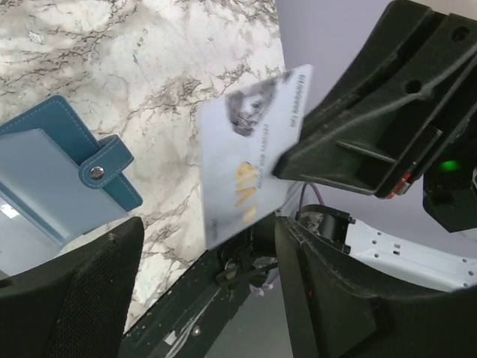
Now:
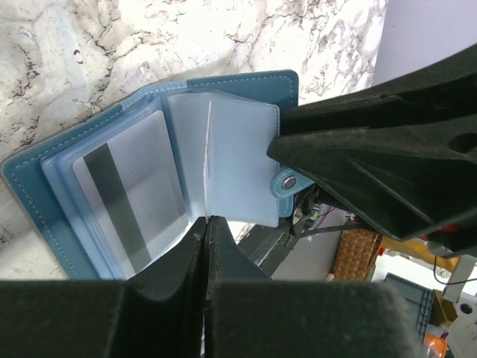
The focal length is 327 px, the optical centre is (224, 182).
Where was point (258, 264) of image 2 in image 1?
[192, 321]
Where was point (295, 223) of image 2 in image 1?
[232, 278]
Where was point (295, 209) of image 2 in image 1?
[226, 264]
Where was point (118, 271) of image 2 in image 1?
out of view
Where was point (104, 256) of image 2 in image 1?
out of view
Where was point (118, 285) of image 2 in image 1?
on the gripper
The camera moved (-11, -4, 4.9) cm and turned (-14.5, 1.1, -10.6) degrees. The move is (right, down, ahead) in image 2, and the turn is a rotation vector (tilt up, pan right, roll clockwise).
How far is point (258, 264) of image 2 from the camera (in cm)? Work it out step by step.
In image 1: (192, 321)
Lens distortion: small
Without the rotation = (192, 321) rotated by (14.5, -1.1, 10.6) degrees = (172, 224)
Parallax in x = 172 - 258 = -86 px
Pixels from centre = 172 - 224 = -52 px
Depth = (focal length * move right - pixels from centre * move ahead) / parallax = (327 * (-11) - (-52) * 4.9) / (-86) = (-3597 - (-254.8)) / (-86) = -3342.2 / (-86) = 38.9 cm
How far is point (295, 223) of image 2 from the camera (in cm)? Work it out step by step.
In image 1: (232, 278)
Lens distortion: small
Without the rotation = (232, 278) rotated by (14.5, -1.1, 10.6) degrees = (216, 192)
Parallax in x = 216 - 295 = -79 px
Pixels from centre = 216 - 224 = -8 px
Depth = (focal length * move right - pixels from centre * move ahead) / parallax = (327 * (-11) - (-8) * 4.9) / (-79) = (-3597 - (-39.2)) / (-79) = -3557.8 / (-79) = 45.0 cm
